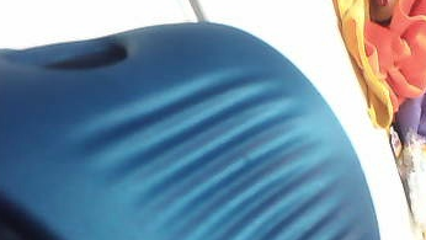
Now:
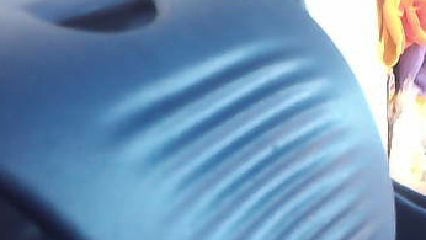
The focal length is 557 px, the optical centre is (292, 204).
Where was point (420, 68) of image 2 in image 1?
[420, 119]
